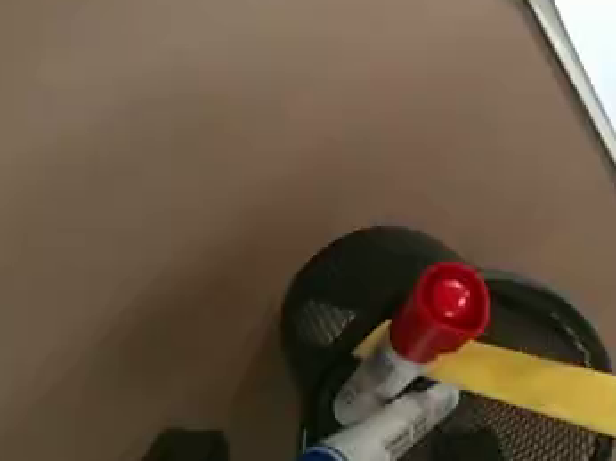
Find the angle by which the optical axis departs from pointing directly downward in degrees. 12 degrees
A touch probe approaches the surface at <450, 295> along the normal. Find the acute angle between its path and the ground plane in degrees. 74 degrees
